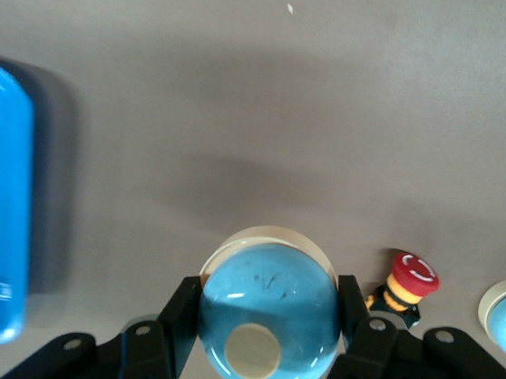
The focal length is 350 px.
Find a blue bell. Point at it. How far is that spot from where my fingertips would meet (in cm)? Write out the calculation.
Where the fingertips would meet: pixel (269, 290), depth ~ 16.4 cm
Blue bell: pixel (265, 306), depth ~ 12.4 cm
Ahead = object depth - fingertip depth = 12.4 - 16.4 = -4.0 cm
Right of the fingertips ~ 0.1 cm
Down from the fingertips ~ -0.9 cm
Distance = sqrt(ahead**2 + right**2 + down**2) = sqrt((-4.0)**2 + 0.1**2 + (-0.9)**2) = 4.1 cm
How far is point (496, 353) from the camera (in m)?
0.305
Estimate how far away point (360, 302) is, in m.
0.129
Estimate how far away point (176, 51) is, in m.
0.263
